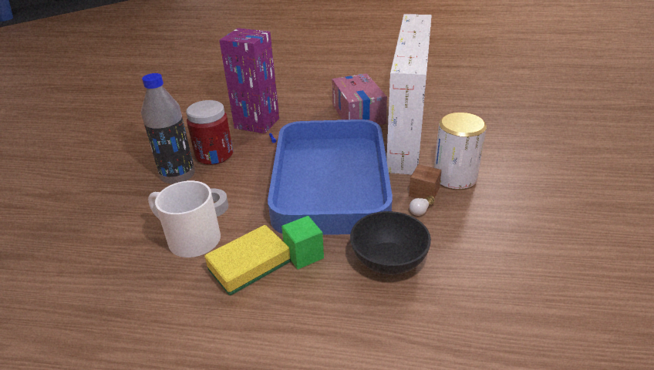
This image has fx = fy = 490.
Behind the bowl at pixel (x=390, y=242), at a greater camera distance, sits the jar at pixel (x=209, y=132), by 146 millimeters.
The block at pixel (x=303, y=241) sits 664 millimeters from the camera.
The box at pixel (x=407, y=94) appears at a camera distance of 774 millimeters.
